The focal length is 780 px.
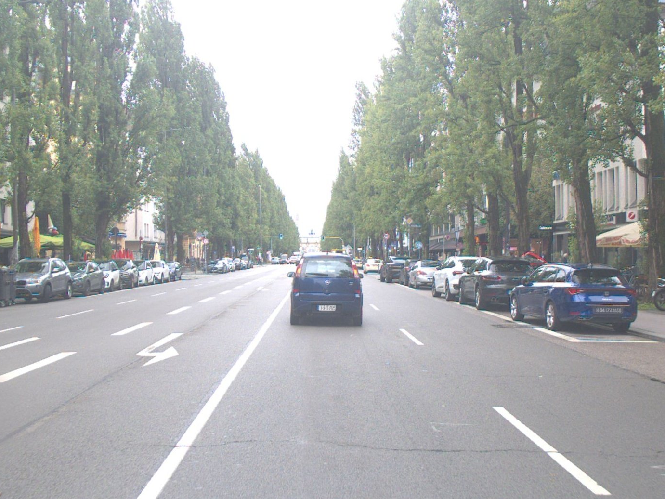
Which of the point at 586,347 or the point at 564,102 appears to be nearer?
the point at 586,347

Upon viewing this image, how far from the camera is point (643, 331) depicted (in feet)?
55.5

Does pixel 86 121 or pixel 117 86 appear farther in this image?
pixel 117 86

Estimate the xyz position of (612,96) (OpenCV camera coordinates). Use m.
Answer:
(7.21, -3.77, 20.12)

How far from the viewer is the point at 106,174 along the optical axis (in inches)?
2220

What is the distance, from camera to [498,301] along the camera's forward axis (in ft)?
77.6

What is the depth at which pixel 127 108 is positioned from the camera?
56.8 metres

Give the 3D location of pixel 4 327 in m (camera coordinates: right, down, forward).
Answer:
(-7.91, 1.79, 18.65)

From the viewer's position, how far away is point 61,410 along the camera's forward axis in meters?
7.71

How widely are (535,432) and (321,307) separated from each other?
1027 cm

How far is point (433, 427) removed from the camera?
23.5 ft

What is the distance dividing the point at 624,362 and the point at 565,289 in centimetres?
498

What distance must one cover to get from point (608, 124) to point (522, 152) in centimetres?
1619

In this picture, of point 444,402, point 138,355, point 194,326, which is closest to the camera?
point 444,402

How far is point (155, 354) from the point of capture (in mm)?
11872

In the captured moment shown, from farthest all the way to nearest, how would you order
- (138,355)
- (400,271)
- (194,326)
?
1. (400,271)
2. (194,326)
3. (138,355)

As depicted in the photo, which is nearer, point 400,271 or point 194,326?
point 194,326

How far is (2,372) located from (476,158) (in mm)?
30504

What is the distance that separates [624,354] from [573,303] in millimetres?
3641

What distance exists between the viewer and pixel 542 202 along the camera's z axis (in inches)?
2339

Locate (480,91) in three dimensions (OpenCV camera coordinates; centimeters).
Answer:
(615, -624, 3233)

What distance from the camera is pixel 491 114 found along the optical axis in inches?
1554

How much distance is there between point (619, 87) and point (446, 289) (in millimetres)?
11389
